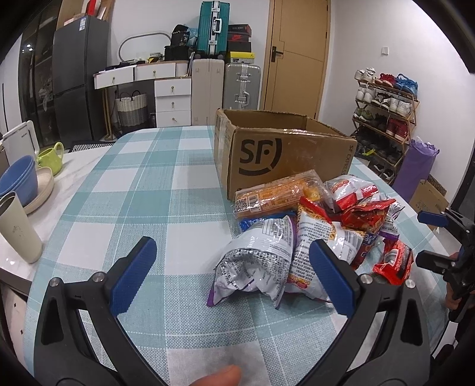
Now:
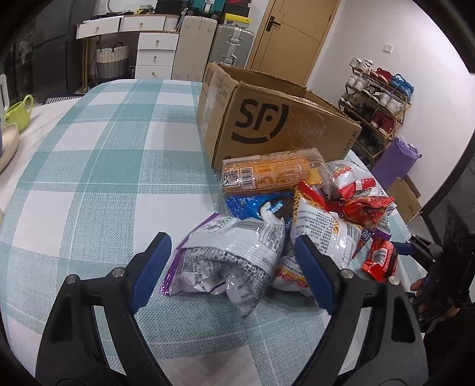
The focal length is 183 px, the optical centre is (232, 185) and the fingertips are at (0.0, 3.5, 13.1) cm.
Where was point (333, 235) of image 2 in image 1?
[330, 242]
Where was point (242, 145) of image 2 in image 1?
[249, 178]
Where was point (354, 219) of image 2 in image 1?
[351, 225]
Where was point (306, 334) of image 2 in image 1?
[315, 333]
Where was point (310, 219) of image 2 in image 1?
[309, 228]
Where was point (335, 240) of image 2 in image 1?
[332, 246]
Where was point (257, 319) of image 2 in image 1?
[266, 317]
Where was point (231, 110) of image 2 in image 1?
[234, 151]
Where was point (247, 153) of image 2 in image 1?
[254, 183]
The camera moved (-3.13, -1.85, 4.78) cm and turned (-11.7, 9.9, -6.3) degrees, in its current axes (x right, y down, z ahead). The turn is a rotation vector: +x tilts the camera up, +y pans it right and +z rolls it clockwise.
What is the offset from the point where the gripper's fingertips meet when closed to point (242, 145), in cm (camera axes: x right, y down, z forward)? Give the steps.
In image 1: (249, 178)
Lens distortion: small
Corrected for the turn = (249, 178) rotated by (11.7, -9.9, 6.3) degrees = (220, 140)
Parallax in x = 220 - 242 = -22 px
Pixels from centre = 220 - 232 = -12 px
Depth = (focal length * move right - pixels from centre * move ahead) / parallax = (183 * (-3.13) - (-12) * 4.78) / (-22) = (-572.79 - (-57.36)) / (-22) = -515.43 / (-22) = 23.4 cm
Right of the camera = (x - centre x) * depth / focal length = (242 - 232) * 23.4 / 183 = 1.3 cm
Down from the camera = (y - centre y) * depth / focal length = (145 - 185) * 23.4 / 183 = -5.1 cm
Offset = (right, down, depth) - fingertips = (1.3, -5.1, 23.4) - (0.0, 3.5, 13.1) = (1.3, -8.6, 10.3) cm
If I closed now, would that point be between the fingertips? no
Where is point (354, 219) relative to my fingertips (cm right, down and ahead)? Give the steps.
In image 1: (351, 225)
Lens distortion: large, but it has little effect on this depth
Corrected for the turn = (351, 225) rotated by (11.7, -9.9, 6.3) degrees = (305, 195)
Parallax in x = 305 - 354 = -49 px
Pixels from centre = 305 - 232 = 73 px
Depth = (focal length * move right - pixels from centre * move ahead) / parallax = (183 * (-3.13) - 73 * 4.78) / (-49) = (-572.79 - 348.94) / (-49) = -921.73 / (-49) = 18.8 cm
Right of the camera ≈ 15.1 cm
Down from the camera ≈ 4.2 cm
Offset = (right, down, depth) - fingertips = (15.1, 4.2, 18.8) - (0.0, 3.5, 13.1) = (15.1, 0.7, 5.7) cm
If I closed now, would that point be between the fingertips? no
